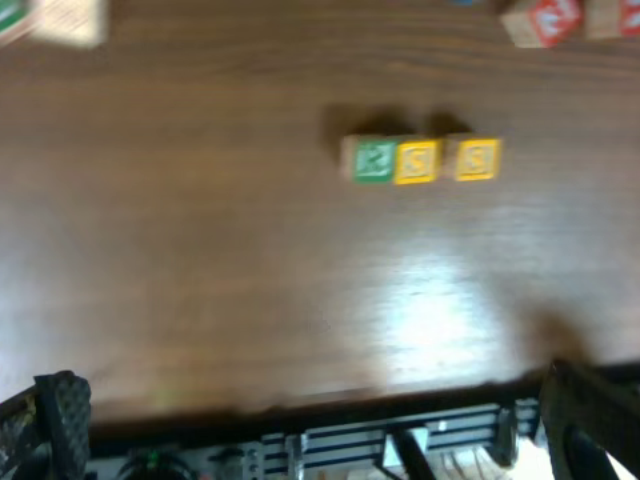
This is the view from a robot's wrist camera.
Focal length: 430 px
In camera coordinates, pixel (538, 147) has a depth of 37.2 centimetres.
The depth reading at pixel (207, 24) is 28.3 centimetres.
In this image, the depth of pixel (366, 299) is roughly 39.4 centimetres.
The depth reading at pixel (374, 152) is 31.1 centimetres.
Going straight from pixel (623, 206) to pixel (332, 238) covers 28.1 centimetres.
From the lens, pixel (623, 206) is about 41.6 centimetres away.
